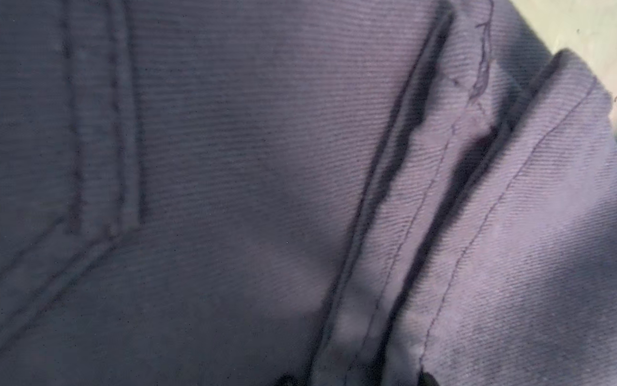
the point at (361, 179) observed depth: 88 millimetres
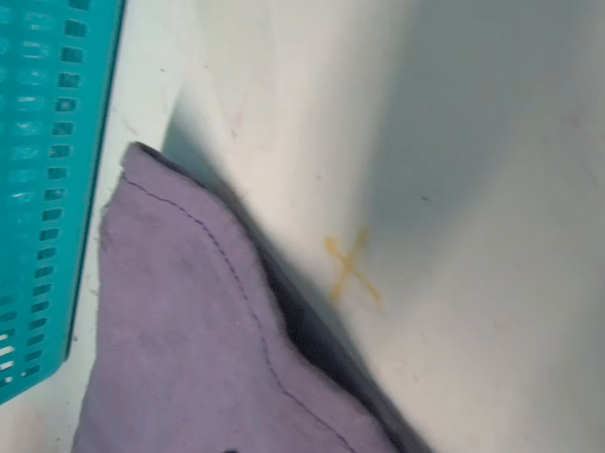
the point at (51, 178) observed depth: 236 millimetres
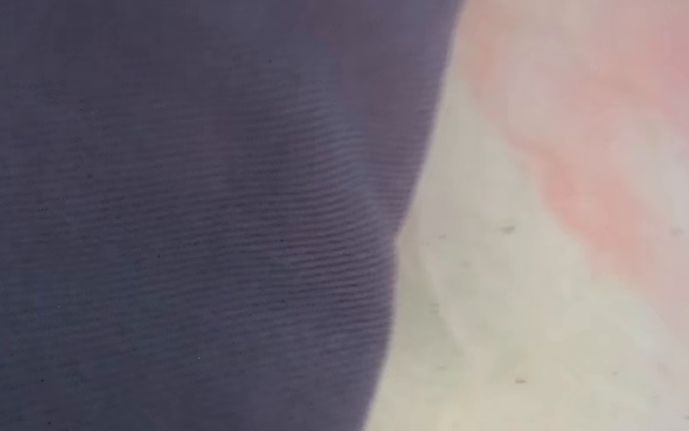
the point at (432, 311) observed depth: 139 millimetres
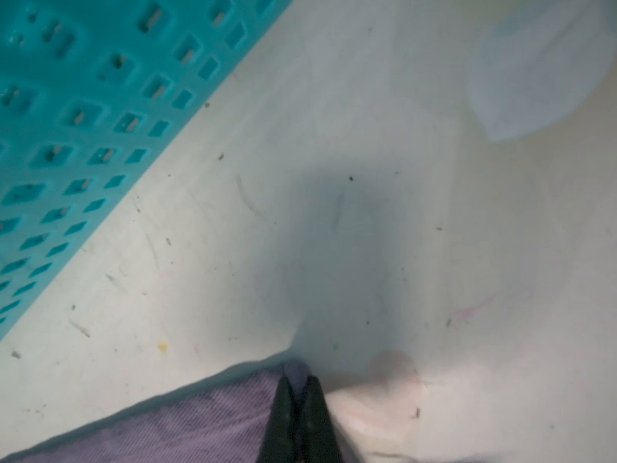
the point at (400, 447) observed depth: 97 millimetres
